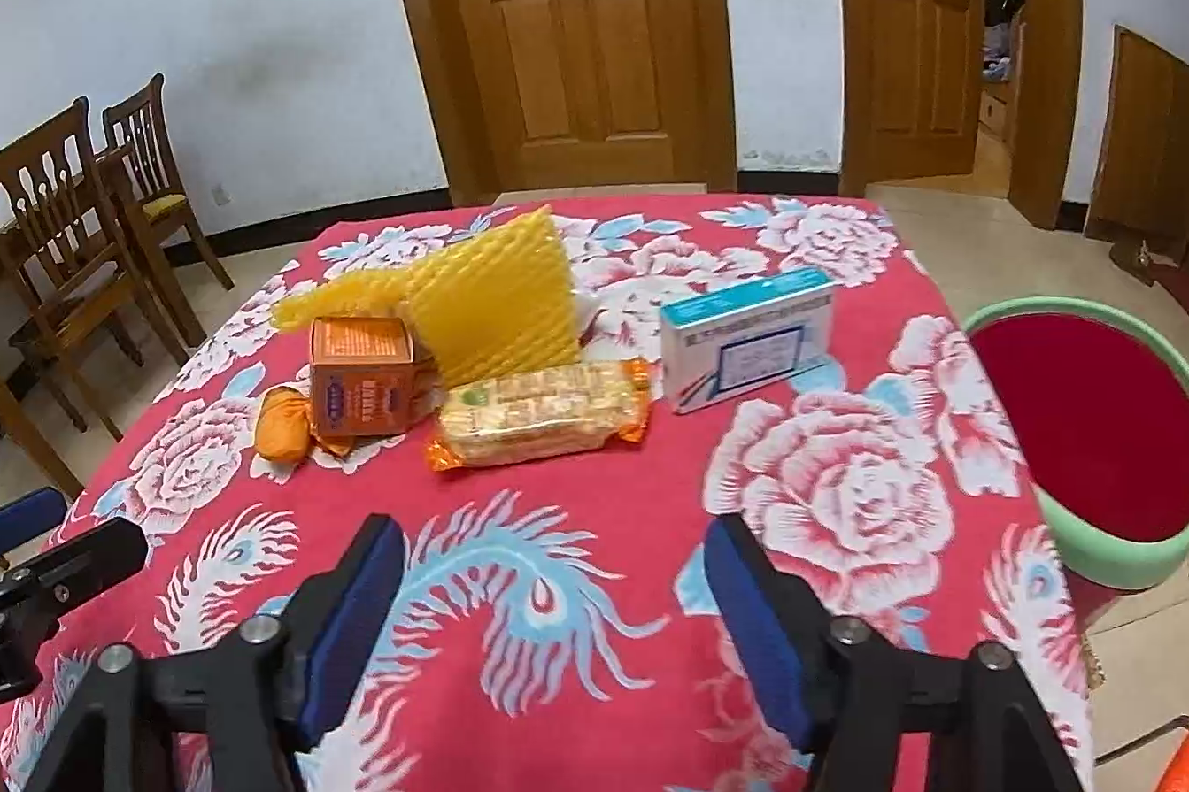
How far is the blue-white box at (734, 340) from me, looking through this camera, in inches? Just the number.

9.0

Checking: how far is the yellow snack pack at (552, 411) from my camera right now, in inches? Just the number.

9.2

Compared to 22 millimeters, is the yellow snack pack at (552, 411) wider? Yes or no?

yes

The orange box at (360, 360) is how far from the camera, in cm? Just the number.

23.6

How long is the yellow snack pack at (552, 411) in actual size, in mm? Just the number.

97

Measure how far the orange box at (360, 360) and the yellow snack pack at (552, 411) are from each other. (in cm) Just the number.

9.0

